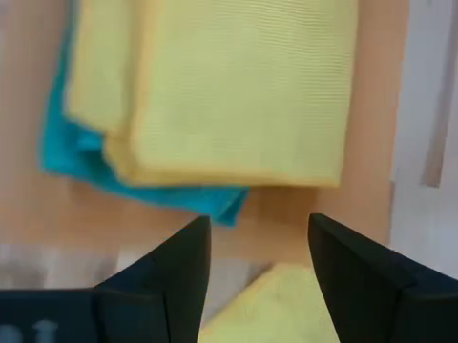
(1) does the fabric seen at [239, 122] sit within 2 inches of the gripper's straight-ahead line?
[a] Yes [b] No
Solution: a
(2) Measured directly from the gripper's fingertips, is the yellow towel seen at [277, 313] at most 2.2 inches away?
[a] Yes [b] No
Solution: b
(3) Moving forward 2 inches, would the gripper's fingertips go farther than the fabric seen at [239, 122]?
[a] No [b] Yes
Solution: a
